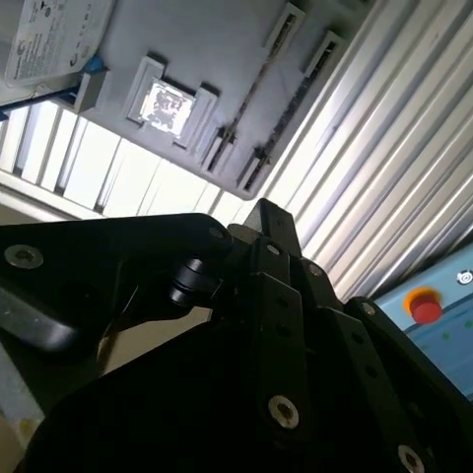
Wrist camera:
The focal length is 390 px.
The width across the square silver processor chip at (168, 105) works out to four centimetres.
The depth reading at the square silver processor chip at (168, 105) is thirty-two centimetres.
